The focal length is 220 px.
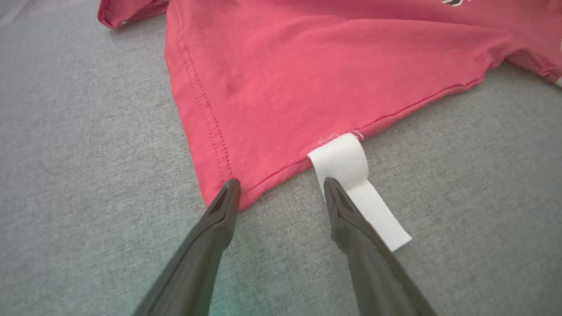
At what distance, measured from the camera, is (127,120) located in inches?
4.99

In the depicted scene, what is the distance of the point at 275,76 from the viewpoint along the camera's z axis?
0.137m

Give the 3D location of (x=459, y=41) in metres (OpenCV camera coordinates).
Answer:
(0.123, -0.087, 0.141)

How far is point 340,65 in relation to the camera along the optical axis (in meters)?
0.143

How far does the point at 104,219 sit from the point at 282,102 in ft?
0.363

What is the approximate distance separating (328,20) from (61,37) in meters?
0.236

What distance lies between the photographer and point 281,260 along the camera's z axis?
9.6 centimetres

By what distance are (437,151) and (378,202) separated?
0.050m

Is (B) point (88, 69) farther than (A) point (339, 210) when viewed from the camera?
Yes

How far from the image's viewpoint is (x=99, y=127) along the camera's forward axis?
12.5cm

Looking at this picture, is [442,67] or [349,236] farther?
[442,67]

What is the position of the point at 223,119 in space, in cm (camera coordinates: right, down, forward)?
(-3.2, -2.7, 11.9)

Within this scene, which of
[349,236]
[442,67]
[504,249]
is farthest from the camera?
[442,67]

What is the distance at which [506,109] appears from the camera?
0.134 metres

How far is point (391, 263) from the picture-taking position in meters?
0.062

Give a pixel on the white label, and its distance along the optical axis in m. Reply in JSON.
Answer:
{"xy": [342, 158], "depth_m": 0.106}

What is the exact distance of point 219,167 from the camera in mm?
109

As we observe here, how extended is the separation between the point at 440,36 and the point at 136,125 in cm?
20.9
